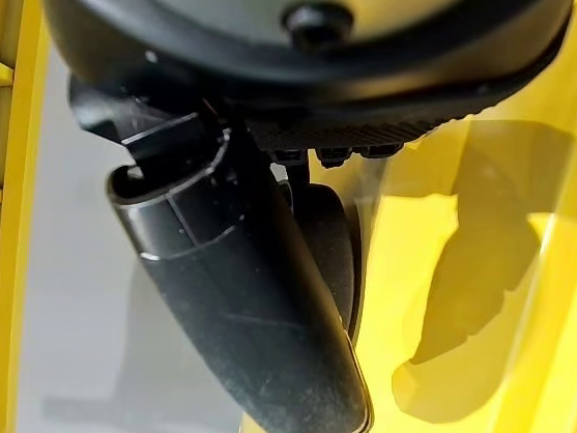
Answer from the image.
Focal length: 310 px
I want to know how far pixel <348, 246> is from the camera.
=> Pixel <348, 246> appears at a camera distance of 17.9 centimeters.
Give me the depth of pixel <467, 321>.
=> Looking through the camera, pixel <467, 321> is about 10.8 centimeters away.
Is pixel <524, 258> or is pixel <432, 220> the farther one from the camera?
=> Out of pixel <524, 258> and pixel <432, 220>, the one further from the camera is pixel <432, 220>.
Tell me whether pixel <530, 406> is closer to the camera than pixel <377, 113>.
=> no
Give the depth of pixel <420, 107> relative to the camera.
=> The camera sees pixel <420, 107> at a depth of 5.9 centimeters.
